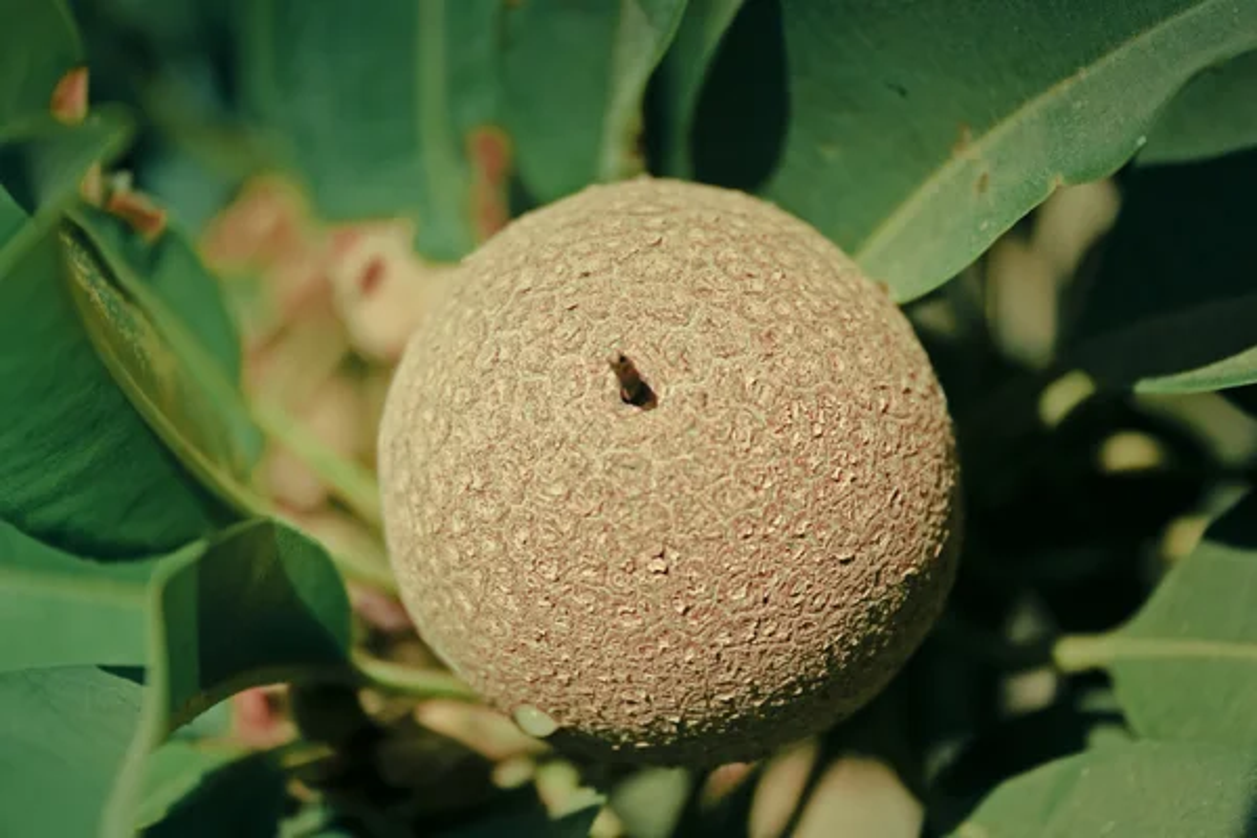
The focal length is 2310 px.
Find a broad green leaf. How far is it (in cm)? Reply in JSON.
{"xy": [162, 373], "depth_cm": 28.1}
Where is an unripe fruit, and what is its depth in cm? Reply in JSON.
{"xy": [669, 476], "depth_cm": 25.4}
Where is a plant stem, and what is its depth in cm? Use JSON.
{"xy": [413, 679], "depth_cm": 30.0}
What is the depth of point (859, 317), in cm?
26.8
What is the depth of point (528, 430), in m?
0.257
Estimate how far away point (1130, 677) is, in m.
0.297
